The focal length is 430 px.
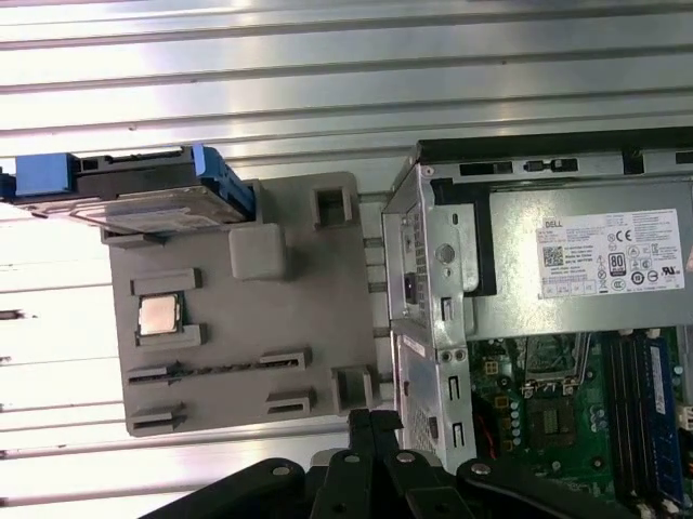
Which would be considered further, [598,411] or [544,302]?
[598,411]

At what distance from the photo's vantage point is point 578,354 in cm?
34.6

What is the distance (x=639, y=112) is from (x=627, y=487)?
329 mm

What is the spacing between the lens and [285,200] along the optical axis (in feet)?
1.213

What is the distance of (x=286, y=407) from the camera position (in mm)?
350

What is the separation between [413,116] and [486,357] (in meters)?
0.220

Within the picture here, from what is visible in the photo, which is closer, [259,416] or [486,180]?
[486,180]

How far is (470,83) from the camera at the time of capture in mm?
385

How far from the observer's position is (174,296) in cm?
36.0

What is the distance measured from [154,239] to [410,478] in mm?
311

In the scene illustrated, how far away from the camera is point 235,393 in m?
0.363

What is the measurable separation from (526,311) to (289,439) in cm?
24.1

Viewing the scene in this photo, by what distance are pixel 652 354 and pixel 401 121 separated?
287mm

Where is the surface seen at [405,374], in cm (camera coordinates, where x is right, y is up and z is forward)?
(4.2, -7.5, 29.7)

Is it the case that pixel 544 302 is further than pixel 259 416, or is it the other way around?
pixel 259 416

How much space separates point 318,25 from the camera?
0.383m

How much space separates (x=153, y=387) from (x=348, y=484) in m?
0.314

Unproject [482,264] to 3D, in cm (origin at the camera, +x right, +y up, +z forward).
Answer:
(6.7, 0.1, 21.0)

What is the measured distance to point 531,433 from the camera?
35.8cm

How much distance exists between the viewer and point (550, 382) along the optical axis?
0.358 metres

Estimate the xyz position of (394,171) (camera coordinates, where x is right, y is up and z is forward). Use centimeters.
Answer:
(4.4, 8.4, 38.1)
